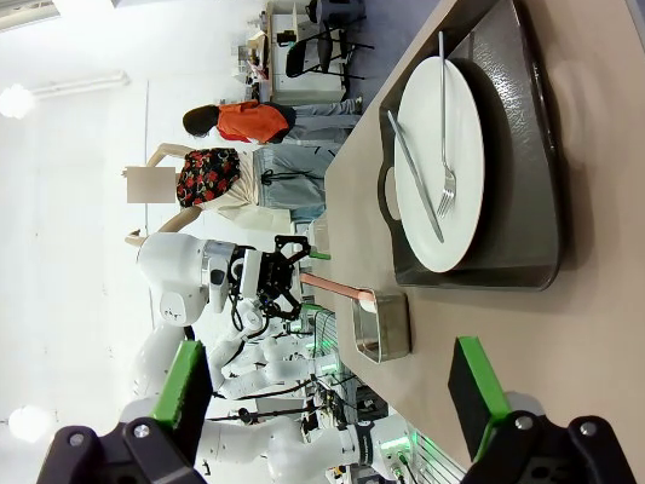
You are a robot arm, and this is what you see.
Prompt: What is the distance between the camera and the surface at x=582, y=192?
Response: About 294 millimetres.

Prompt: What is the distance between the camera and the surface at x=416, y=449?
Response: About 1074 millimetres.

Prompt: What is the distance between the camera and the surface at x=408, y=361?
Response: About 716 millimetres.

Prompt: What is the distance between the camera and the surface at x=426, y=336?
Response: About 632 millimetres.

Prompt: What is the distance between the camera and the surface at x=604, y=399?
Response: About 271 millimetres.

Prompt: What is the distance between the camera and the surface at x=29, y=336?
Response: About 3764 millimetres.

